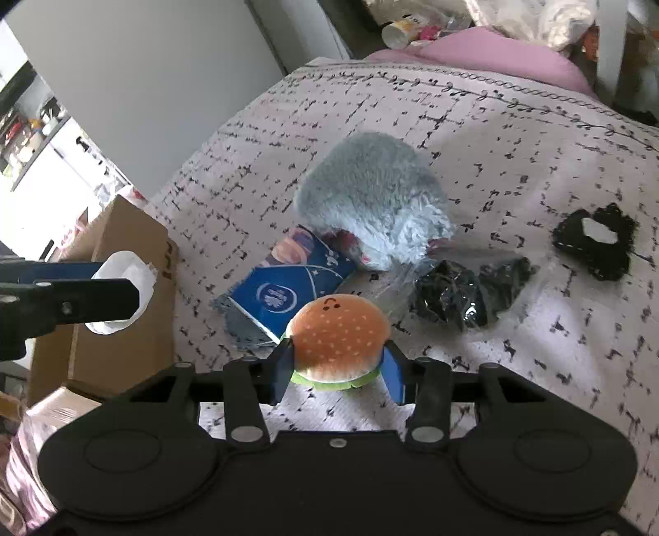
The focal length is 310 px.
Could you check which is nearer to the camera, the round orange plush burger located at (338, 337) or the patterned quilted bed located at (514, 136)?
The round orange plush burger.
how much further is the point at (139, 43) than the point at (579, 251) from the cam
645 mm.
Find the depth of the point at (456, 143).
244 mm.
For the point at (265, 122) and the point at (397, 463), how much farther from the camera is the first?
336 mm.
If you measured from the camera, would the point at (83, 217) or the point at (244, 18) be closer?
The point at (244, 18).
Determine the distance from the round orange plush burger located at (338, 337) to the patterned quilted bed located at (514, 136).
234 mm.
